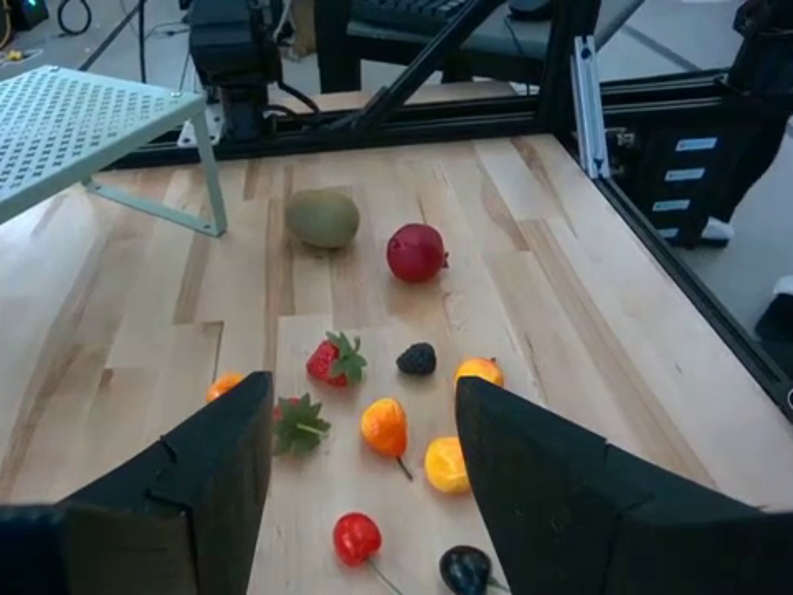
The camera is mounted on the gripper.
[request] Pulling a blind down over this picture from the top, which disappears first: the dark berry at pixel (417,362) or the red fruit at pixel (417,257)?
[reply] The red fruit.
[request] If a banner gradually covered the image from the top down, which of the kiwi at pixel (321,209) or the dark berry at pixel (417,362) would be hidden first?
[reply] The kiwi.
